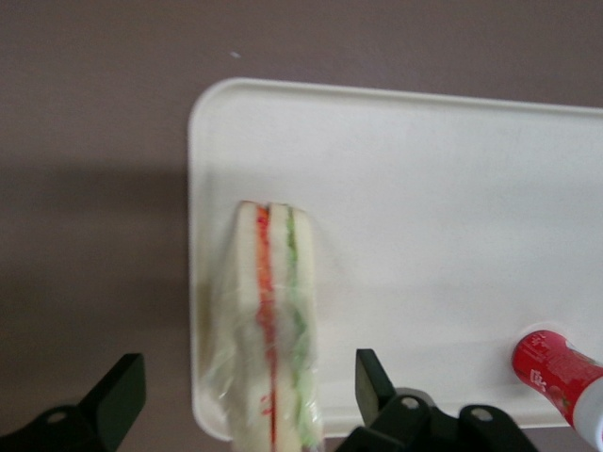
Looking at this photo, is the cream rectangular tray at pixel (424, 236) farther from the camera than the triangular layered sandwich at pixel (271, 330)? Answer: Yes
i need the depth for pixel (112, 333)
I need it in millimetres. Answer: 263mm
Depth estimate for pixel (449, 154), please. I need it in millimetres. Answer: 268mm
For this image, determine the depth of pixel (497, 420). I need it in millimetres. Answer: 94mm
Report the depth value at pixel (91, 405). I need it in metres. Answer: 0.110m
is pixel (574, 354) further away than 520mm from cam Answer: No
